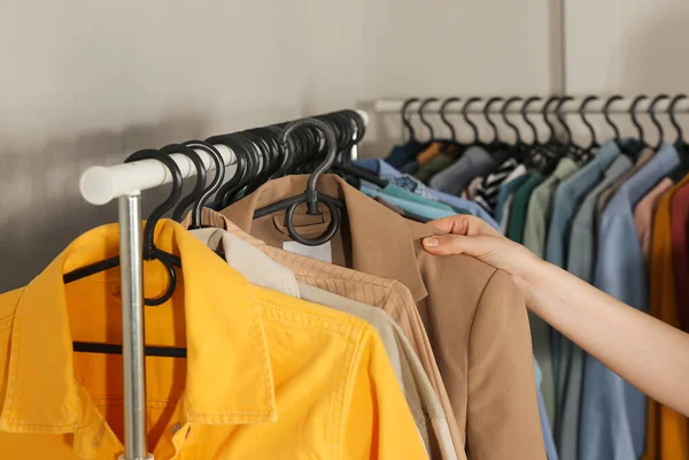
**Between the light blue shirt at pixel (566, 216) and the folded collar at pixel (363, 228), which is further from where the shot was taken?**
the light blue shirt

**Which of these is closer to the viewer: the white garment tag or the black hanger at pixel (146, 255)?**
the black hanger

